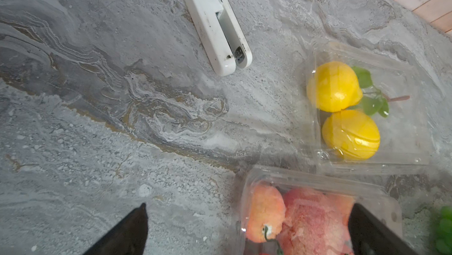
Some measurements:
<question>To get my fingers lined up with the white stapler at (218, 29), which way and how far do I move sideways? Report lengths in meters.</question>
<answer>It's 0.030 meters left.</answer>
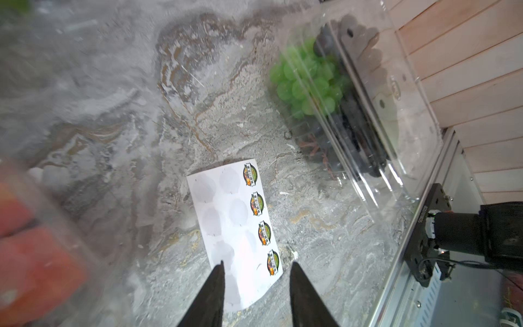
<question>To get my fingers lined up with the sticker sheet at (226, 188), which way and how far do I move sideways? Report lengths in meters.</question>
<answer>It's 0.029 meters left.</answer>
